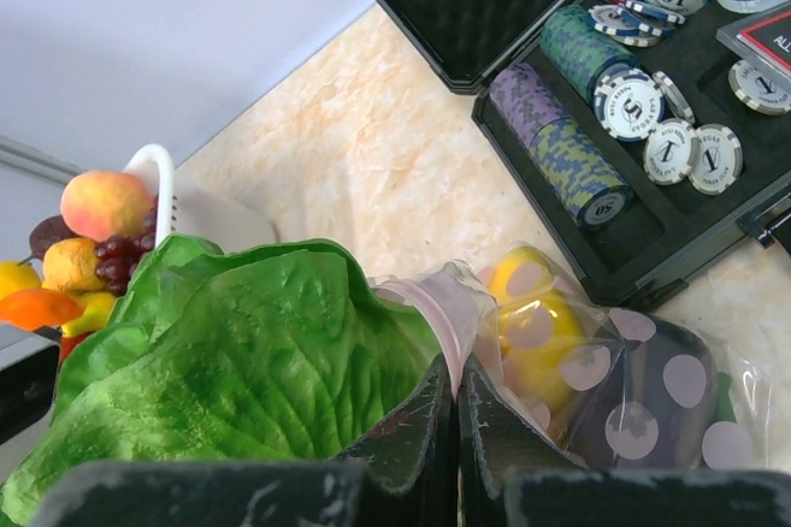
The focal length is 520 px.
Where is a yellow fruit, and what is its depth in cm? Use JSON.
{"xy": [71, 261], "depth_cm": 50.8}
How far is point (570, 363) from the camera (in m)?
0.278
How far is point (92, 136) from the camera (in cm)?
78.3
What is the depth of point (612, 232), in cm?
33.2
